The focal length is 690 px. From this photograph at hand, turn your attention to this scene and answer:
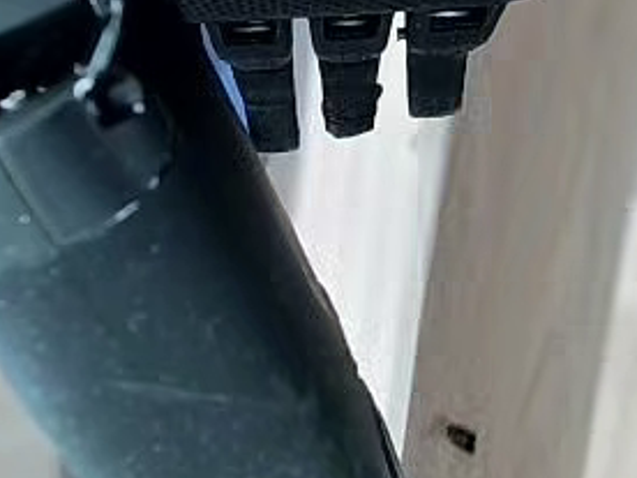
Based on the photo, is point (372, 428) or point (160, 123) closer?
point (160, 123)

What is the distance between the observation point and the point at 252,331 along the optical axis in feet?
0.218

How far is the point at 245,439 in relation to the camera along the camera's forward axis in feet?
0.231

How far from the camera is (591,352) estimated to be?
1.949ft

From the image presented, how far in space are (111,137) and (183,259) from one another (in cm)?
1.3

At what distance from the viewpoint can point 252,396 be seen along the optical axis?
0.069 meters

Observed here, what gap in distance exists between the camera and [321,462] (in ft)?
0.245

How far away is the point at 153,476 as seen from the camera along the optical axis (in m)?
0.070

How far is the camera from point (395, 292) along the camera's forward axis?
11.32 inches

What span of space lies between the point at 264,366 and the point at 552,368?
0.587m

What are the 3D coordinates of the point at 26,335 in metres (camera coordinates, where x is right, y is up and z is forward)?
(-0.026, -0.009, 0.061)

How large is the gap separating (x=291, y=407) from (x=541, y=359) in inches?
22.92

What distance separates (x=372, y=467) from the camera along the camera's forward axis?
3.18 inches

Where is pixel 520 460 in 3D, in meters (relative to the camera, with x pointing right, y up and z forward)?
(0.173, -0.192, 0.640)

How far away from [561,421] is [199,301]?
1.997ft

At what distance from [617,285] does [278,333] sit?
56.0 cm

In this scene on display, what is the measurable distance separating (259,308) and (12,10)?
0.112ft

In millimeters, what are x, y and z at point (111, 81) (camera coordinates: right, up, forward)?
(-17, 13, 55)

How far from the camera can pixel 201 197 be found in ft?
0.201
